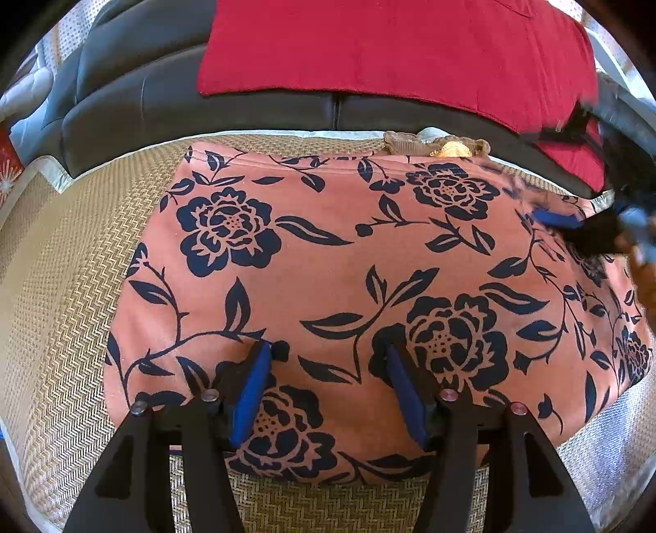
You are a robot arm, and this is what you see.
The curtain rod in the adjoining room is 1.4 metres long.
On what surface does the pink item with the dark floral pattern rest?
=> A sofa seat with a beige woven cover
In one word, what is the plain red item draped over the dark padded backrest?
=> Cloth
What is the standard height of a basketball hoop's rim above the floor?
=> The rim of a standard basketball hoop is 10 feet, or about 3.05 metres, above the floor.
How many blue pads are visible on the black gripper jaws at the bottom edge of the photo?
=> There are two blue pads on the gripper jaws at the bottom edge.
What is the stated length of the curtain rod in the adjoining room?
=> 1.4 metres
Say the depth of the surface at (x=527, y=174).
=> 0.312m
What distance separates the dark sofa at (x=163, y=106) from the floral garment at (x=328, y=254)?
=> 0.423m
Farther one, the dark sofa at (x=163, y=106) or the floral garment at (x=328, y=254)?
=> the dark sofa
